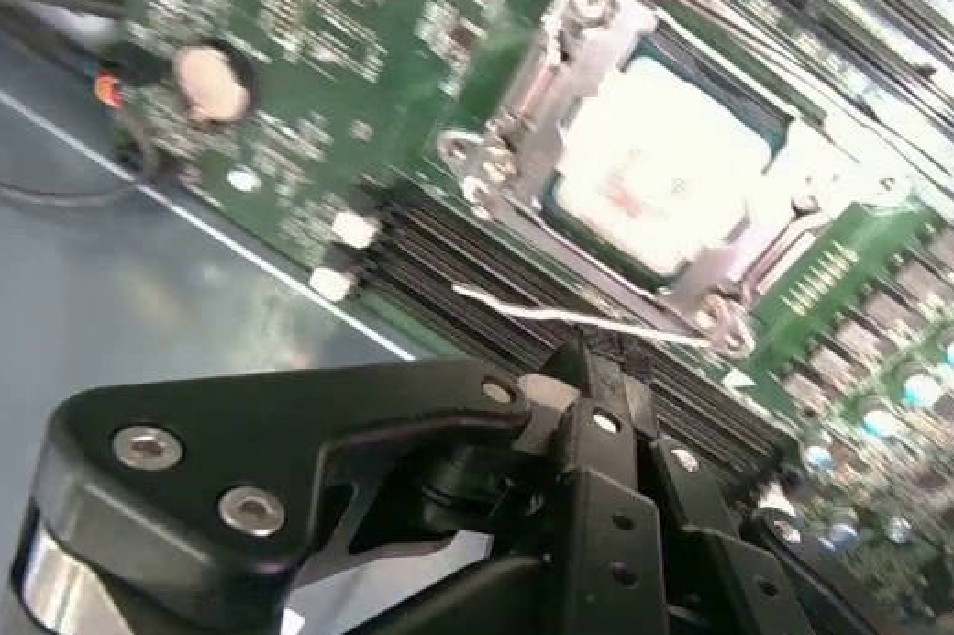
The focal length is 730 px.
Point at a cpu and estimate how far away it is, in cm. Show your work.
Pixel: (665, 155)
Edges: (589, 117), (733, 225)
Apparent size = sqrt((733 - 589)**2 + (225 - 117)**2) = 180 px
Actual size ~ 4.4 cm
Depth = focal length * actual size / apparent size = 730 * 4.4 / 180 = 17.8 cm
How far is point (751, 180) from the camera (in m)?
0.174
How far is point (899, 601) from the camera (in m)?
0.247
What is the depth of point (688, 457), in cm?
12.7
